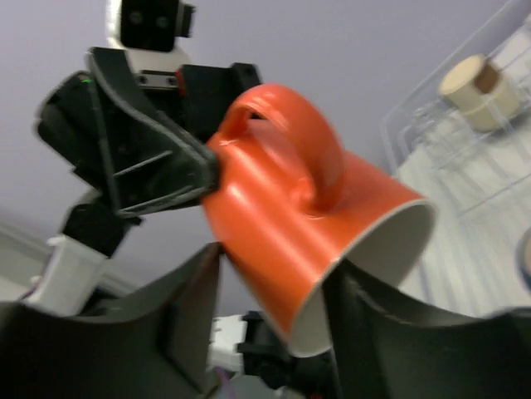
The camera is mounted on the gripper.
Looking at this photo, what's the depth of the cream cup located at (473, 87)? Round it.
Close to 41 cm.
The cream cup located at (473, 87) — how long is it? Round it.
It measures roughly 10 cm.
